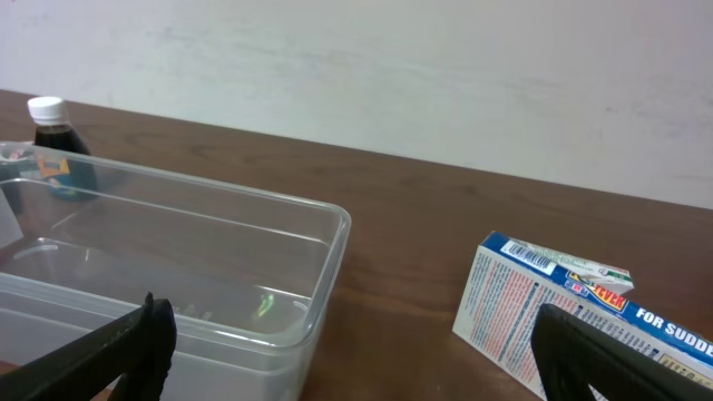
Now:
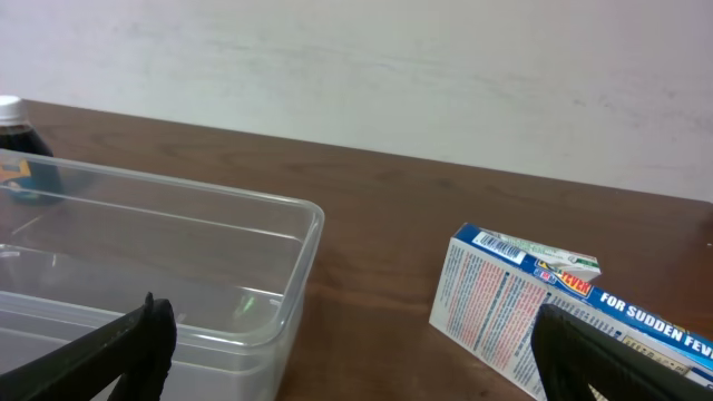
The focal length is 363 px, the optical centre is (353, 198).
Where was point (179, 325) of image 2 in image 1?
[205, 323]
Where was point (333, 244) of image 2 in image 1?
[356, 248]
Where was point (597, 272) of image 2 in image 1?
[630, 286]
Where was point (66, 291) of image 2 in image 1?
[99, 285]
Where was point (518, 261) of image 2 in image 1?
[548, 271]
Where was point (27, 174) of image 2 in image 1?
[66, 171]
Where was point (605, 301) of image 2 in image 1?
[641, 317]
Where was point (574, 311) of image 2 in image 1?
[607, 326]
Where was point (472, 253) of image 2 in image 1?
[500, 262]
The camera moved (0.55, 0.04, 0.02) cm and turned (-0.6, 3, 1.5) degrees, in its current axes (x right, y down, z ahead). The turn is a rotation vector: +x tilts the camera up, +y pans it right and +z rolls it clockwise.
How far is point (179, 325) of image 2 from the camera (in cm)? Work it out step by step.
Same point in image 1: (205, 323)
Lens distortion: small
Without the rotation = (205, 323) rotated by (0.6, -3, -1.5) degrees = (186, 326)
Shift in x = 186 - 179 = 7 px, too small to triangulate
Estimated depth ≈ 17.4 cm
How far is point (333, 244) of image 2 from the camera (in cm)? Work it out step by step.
Same point in image 1: (356, 248)
Lens distortion: small
Without the rotation = (356, 248) rotated by (0.6, -3, -1.5) degrees = (338, 244)
Shift in x = 338 - 333 = 5 px, too small to triangulate
Estimated depth ≈ 39.5 cm
